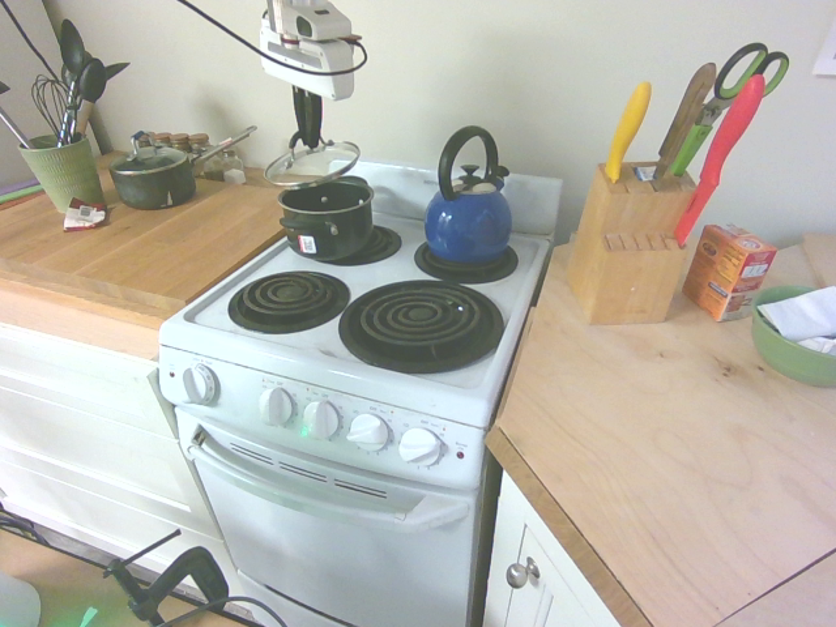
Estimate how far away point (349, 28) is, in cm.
69.8
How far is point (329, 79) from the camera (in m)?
0.704
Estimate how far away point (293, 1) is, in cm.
67.9
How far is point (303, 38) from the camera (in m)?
0.699
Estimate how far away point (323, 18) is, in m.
0.678
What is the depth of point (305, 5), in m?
0.684
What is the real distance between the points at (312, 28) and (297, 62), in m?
0.089
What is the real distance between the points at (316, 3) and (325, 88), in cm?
10.7
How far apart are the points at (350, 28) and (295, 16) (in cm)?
7.4
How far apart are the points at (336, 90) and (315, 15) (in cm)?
9.6
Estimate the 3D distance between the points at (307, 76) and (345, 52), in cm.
7.6
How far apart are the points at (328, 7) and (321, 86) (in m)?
0.104
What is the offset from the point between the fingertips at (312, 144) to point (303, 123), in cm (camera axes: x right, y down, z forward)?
-0.9, -2.5, -2.8
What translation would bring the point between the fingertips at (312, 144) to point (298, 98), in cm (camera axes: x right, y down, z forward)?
-1.3, -5.7, -4.6
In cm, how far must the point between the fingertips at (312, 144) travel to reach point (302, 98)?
7.6
